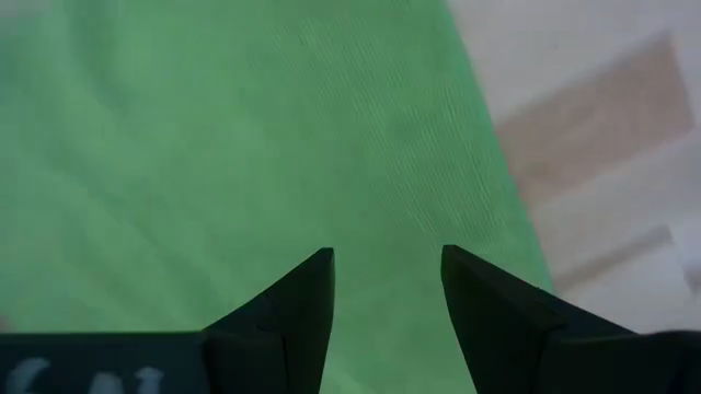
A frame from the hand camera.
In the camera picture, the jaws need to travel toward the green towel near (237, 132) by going up.
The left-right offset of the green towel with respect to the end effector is 0.068 m left.
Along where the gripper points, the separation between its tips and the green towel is 0.080 m.
